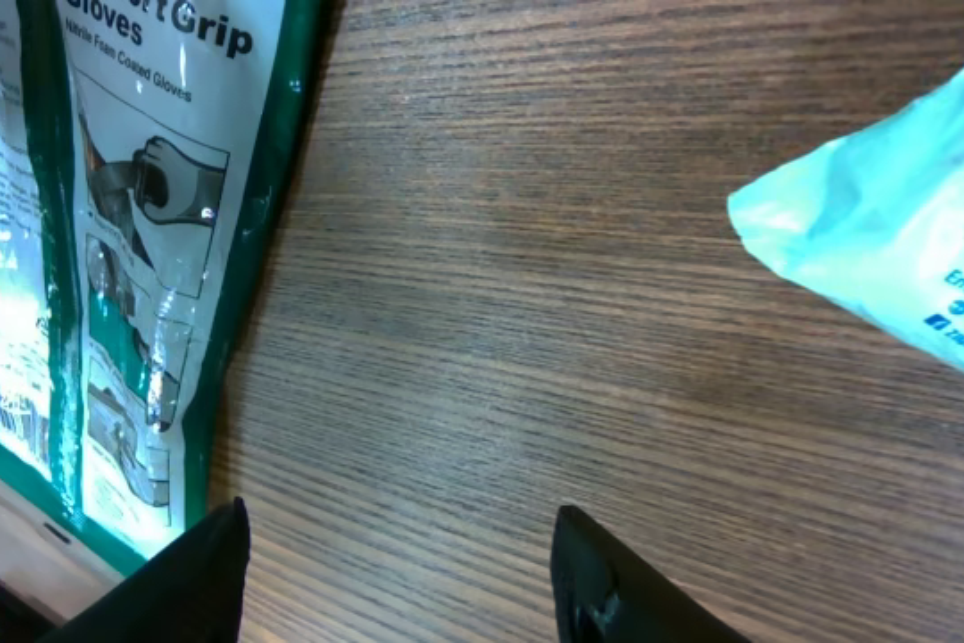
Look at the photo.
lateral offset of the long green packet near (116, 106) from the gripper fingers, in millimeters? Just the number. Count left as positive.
66
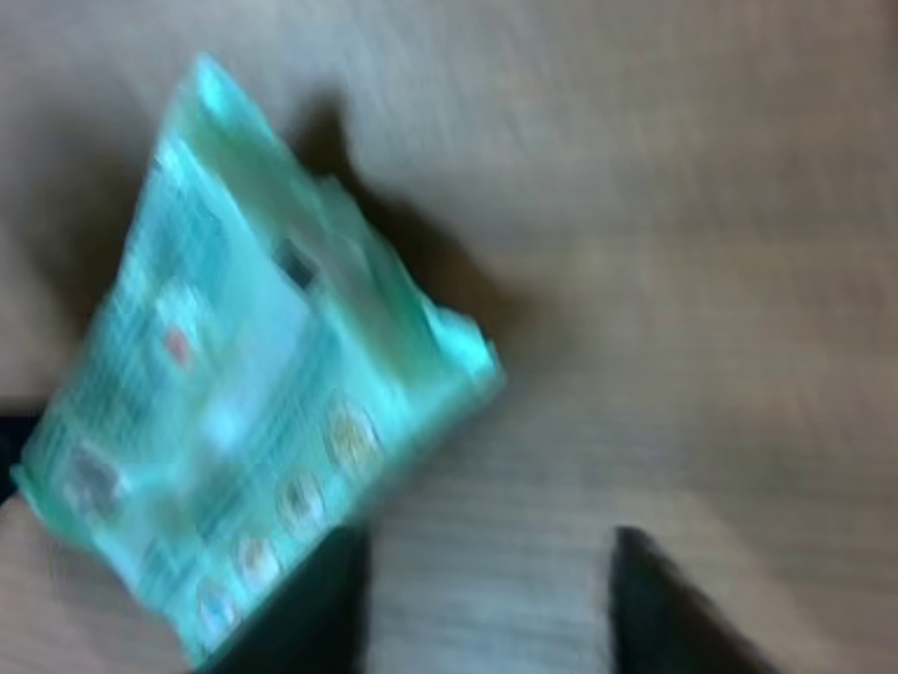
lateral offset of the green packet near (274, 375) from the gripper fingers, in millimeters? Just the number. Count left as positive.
40
